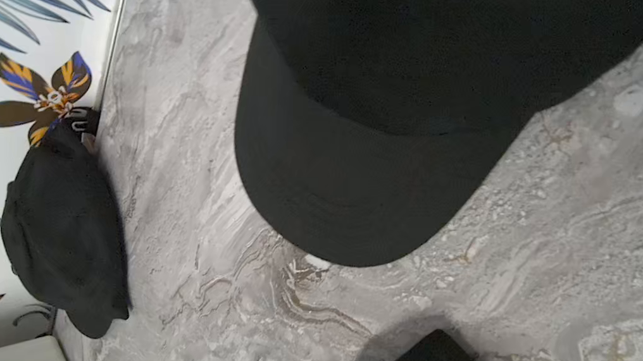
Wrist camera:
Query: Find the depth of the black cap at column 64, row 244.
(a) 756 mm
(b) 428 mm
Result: b
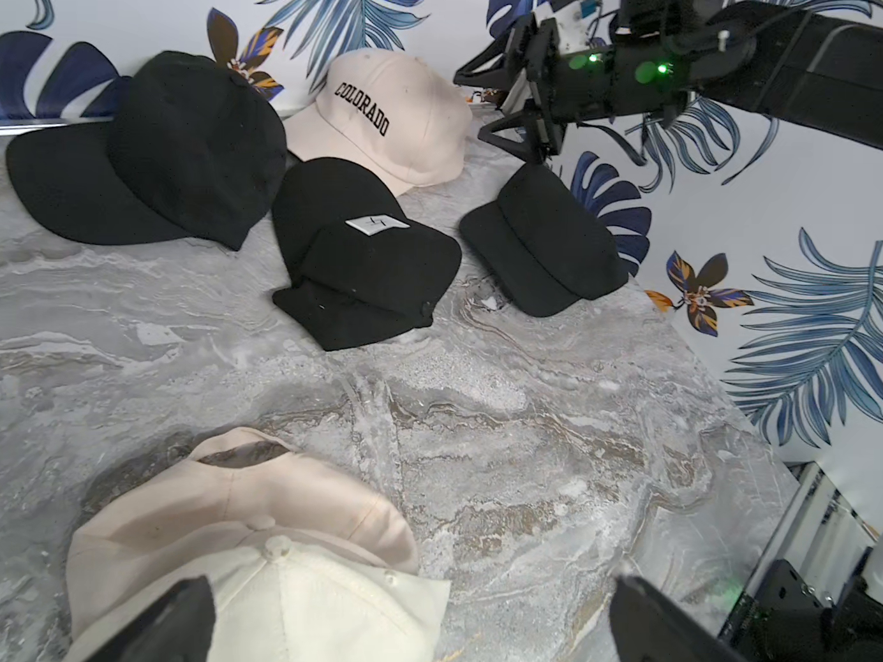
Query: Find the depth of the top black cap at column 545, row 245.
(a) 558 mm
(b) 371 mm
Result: a
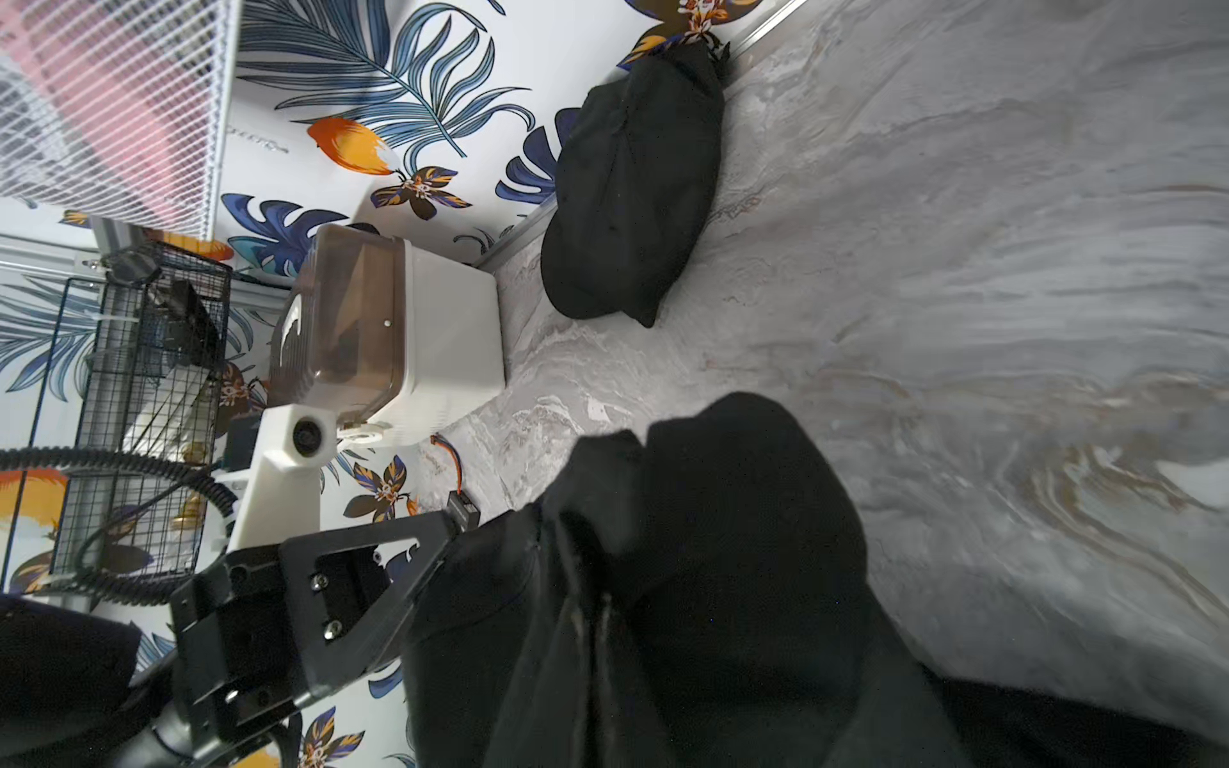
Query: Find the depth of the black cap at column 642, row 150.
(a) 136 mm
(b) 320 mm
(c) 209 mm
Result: b
